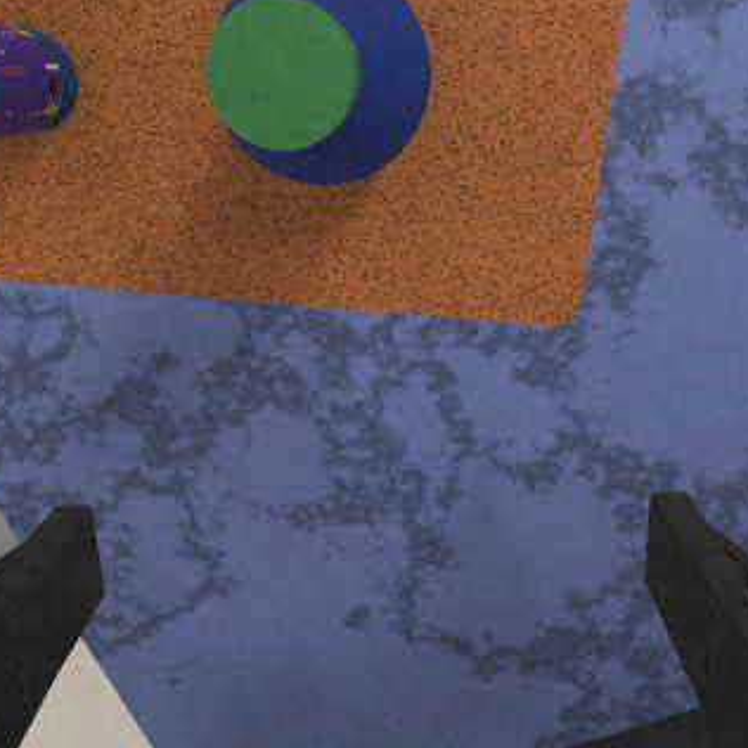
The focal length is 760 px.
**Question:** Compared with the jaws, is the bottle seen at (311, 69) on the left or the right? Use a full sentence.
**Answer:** In the photo, the bottle seen at (311, 69) is found to the left of the gripper.

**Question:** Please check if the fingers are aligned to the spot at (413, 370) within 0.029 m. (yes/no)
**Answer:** no

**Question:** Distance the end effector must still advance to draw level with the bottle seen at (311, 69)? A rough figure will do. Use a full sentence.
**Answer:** Looking down the gripper's axis, the fingertips are behind the bottle seen at (311, 69) by 3 cm.

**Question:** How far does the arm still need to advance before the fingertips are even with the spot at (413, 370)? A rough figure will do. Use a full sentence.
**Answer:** The fingertips would draw level with the spot at (413, 370) after a forward move of 21 cm.

